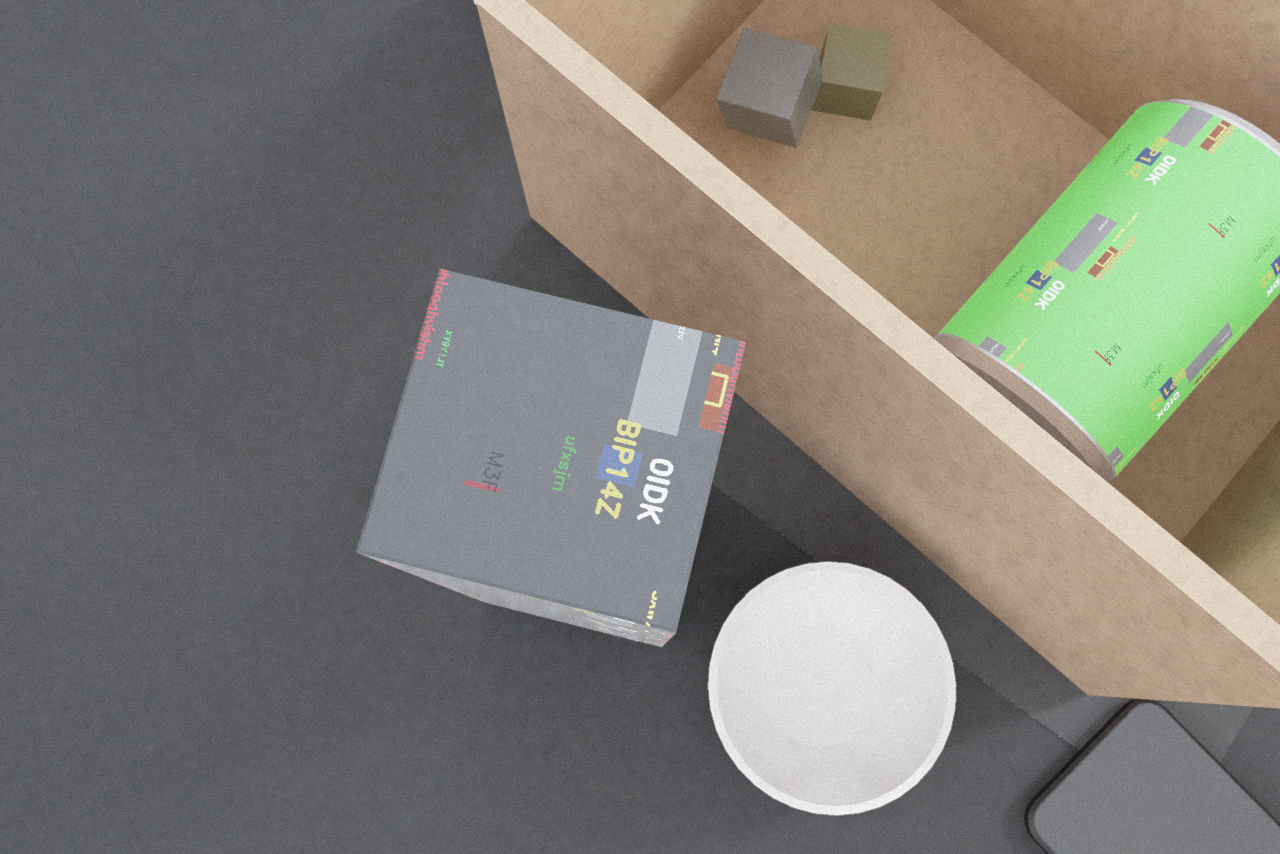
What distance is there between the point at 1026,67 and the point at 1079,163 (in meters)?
0.047

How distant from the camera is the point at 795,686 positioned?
1.555ft

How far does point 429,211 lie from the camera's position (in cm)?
51.7

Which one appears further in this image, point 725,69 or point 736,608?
point 725,69

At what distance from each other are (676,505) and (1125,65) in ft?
1.042

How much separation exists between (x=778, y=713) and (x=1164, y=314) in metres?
0.209

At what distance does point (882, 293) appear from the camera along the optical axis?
19.88 inches

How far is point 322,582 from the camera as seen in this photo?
487 mm

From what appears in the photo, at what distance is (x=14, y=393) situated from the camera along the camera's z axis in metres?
0.502

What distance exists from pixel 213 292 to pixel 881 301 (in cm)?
30.6

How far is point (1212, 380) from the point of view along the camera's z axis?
49.7 cm

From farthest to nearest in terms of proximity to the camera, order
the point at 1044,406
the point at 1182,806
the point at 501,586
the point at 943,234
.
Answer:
1. the point at 943,234
2. the point at 1182,806
3. the point at 1044,406
4. the point at 501,586

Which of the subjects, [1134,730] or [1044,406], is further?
[1134,730]

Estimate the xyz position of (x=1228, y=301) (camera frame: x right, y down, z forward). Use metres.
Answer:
(0.181, -0.039, 0.371)

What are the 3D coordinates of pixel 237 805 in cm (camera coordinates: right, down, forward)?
(-15.7, 14.8, 47.0)

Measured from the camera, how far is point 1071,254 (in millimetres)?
377

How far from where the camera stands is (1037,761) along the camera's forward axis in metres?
0.472
